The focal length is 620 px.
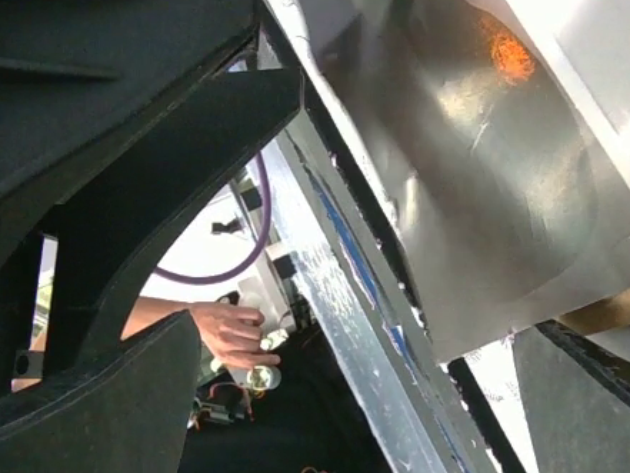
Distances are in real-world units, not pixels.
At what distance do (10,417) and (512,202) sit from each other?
0.107 m

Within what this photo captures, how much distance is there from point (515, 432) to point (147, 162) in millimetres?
160

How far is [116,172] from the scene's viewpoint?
0.621 feet

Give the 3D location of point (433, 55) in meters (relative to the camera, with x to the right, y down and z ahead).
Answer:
(0.028, -0.043, 0.146)

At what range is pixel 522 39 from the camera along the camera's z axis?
109 millimetres

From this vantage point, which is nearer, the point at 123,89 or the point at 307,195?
the point at 123,89

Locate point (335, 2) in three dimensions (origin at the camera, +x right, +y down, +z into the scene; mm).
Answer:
(7, -75, 200)

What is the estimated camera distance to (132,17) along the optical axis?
0.482 feet

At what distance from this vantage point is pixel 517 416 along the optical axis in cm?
21.4

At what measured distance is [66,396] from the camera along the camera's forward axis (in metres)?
0.094

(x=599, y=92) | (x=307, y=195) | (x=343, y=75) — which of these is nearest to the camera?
(x=599, y=92)

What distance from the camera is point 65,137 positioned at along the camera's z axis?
0.467 ft

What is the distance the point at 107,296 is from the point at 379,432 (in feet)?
1.936

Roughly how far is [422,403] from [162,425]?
25.5cm

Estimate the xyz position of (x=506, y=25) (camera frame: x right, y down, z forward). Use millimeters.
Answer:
(35, -39, 112)

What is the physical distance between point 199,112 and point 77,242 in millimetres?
53

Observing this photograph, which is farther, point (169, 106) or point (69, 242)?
point (69, 242)

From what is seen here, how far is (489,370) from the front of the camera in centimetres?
22.2

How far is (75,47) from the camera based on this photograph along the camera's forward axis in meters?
0.147

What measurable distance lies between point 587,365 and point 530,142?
45 mm

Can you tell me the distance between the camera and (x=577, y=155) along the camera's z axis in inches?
4.25

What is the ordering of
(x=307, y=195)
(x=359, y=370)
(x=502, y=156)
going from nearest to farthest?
(x=502, y=156)
(x=307, y=195)
(x=359, y=370)

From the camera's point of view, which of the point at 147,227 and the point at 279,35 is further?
the point at 279,35
